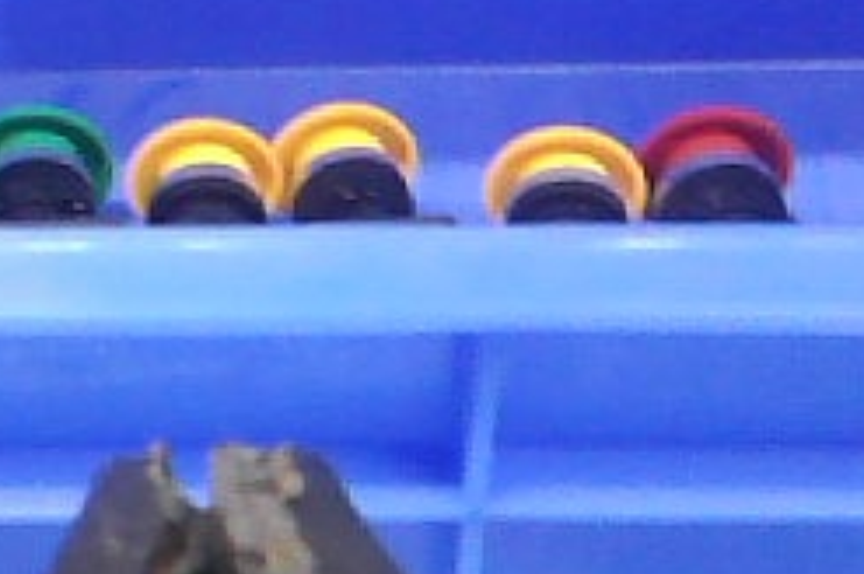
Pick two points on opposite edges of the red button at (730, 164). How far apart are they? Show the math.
Physical span ≈ 3.4 cm
Edge pixels: (645, 167), (792, 162)
Apparent span = √((792 − 645)² + (167 − 162)²) = 147 px
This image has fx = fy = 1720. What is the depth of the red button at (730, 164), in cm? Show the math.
Distance = focal length × physical span ÷ apparent span = 1720 × 3.4 ÷ 147 = 39.8 cm
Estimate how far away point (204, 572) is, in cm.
10.0
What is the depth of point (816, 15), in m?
0.481
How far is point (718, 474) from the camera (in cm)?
17.8
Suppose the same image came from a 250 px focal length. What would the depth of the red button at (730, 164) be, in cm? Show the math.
Distance = focal length × physical span ÷ apparent span = 250 × 3.4 ÷ 147 = 5.8 cm
